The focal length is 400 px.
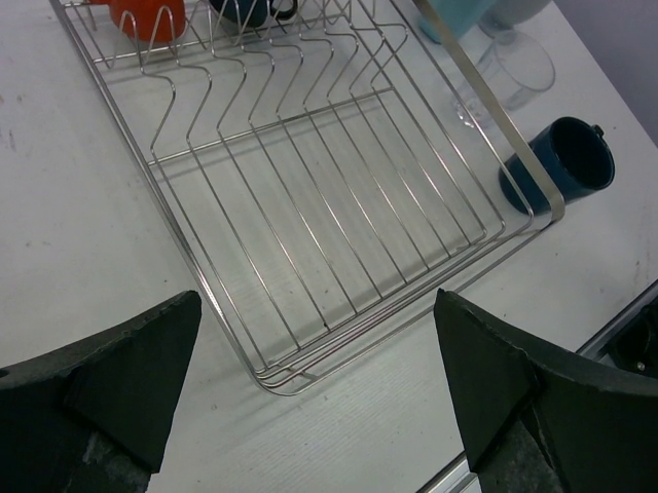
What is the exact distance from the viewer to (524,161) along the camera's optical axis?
0.37 meters

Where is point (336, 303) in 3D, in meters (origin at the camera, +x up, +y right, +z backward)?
(-0.050, 0.001, -0.371)

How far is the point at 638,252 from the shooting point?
1.771 ft

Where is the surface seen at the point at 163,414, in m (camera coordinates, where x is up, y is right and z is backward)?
(-0.050, -0.052, -0.119)

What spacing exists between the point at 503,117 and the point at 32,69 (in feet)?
1.39

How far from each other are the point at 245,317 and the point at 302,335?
0.172ft

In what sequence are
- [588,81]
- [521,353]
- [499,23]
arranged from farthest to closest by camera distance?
[588,81] → [499,23] → [521,353]

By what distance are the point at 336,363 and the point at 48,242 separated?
0.25 meters

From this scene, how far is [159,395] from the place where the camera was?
116 millimetres

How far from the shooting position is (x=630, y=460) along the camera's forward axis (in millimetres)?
58

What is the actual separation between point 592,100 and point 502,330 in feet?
2.21

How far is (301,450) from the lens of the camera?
0.32 m

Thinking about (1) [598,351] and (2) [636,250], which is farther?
(2) [636,250]

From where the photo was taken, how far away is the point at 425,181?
450 mm

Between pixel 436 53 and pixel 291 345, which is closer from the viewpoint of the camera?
pixel 291 345

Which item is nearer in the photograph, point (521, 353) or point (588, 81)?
point (521, 353)

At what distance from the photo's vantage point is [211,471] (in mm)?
298

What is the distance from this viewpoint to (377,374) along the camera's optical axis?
1.194 feet

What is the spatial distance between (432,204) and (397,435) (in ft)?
0.78

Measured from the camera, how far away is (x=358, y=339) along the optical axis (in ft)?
1.21

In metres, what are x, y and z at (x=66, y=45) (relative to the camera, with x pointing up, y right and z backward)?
(0.187, -0.247, -0.364)

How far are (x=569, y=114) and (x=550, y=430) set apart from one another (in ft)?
2.09

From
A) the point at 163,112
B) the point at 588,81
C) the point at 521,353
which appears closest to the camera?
the point at 521,353
